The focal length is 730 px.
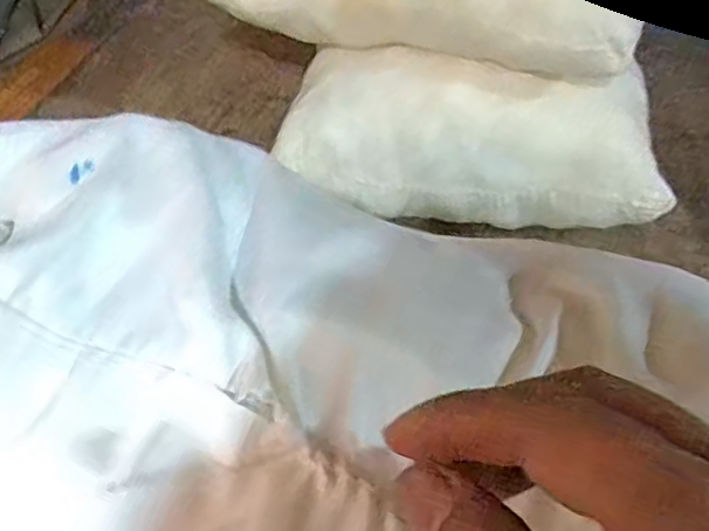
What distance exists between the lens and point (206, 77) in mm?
1285

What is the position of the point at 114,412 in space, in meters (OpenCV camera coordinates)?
(-0.082, 0.050, 0.249)

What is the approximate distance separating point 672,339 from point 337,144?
27.62 inches

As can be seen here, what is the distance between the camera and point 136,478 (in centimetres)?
24.1

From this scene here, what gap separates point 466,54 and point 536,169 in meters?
0.167

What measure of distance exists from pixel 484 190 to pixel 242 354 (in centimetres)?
67.5

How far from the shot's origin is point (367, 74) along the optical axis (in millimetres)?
943

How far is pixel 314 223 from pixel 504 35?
24.65 inches

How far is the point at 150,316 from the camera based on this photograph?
274 millimetres

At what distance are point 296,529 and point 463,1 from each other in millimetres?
755

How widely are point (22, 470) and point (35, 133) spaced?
167 mm

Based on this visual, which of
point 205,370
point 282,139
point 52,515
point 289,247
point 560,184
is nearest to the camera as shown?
point 52,515

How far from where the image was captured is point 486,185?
89.6cm

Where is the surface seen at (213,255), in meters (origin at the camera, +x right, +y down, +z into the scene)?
(-0.057, -0.004, 0.296)

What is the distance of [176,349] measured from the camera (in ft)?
0.870

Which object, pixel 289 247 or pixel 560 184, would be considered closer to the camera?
pixel 289 247

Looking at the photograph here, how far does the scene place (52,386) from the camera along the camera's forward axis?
249 mm

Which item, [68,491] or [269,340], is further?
[269,340]

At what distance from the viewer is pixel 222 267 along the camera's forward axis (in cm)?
29.3

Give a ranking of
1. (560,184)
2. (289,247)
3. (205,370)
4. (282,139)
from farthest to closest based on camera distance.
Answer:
(282,139) > (560,184) > (289,247) > (205,370)

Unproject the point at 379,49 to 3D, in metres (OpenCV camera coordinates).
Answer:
(0.032, -0.278, 0.944)

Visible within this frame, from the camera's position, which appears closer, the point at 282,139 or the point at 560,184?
the point at 560,184

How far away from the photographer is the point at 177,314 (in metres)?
0.274
